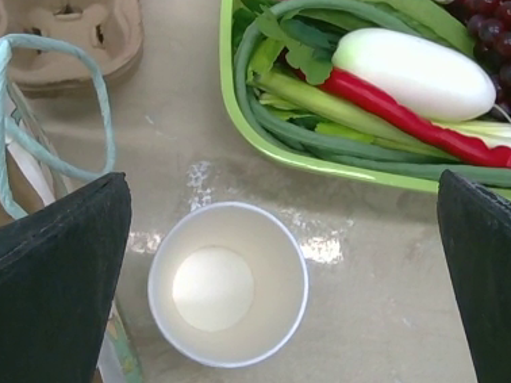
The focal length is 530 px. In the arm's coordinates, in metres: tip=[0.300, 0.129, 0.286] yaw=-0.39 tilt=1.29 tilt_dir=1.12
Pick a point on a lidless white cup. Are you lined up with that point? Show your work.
Lidless white cup: at (227, 278)
Where the gripper would land, going straight down: (218, 287)
Error right in the image ≈ 0.007 m
Error up in the image ≈ 0.007 m
Image right, in the arm's axes = (cos(yaw), sin(yaw)) = (cos(-0.39), sin(-0.39)) = (0.925, -0.380)
Image up, in the arm's axes = (-sin(yaw), cos(yaw)) = (0.380, 0.925)
Move = error right × image right + error up × image up = 0.007 × (0.925, -0.380) + 0.007 × (0.380, 0.925) = (0.009, 0.004) m
New position = tip + move = (0.300, 0.129) + (0.009, 0.004) = (0.309, 0.133) m
Length of the move = √(0.009² + 0.004²) = 0.010 m
Lined up (within 0.02 m)? 0.010 < 0.02, so yes
